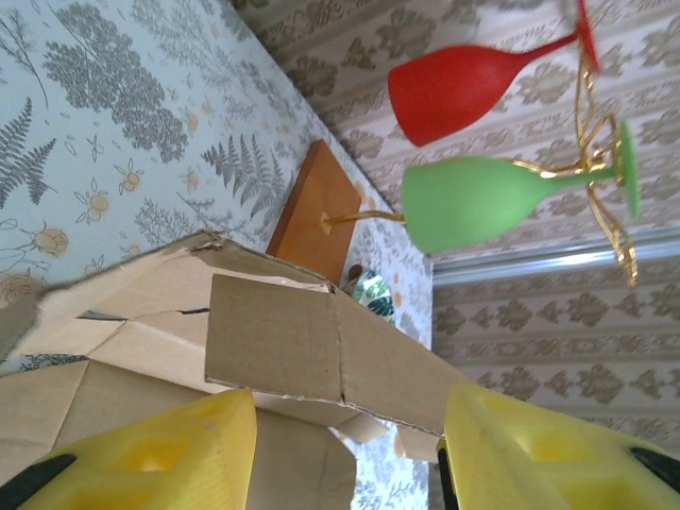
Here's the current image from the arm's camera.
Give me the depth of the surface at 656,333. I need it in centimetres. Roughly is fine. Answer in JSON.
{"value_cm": 71}
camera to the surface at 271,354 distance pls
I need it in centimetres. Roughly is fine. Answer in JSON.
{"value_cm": 14}
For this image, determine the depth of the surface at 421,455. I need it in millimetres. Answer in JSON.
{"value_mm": 443}
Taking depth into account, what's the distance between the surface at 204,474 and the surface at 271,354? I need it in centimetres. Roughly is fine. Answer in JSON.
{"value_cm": 7}
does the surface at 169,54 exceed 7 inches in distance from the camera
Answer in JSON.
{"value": true}
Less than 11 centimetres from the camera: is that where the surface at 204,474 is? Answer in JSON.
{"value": true}
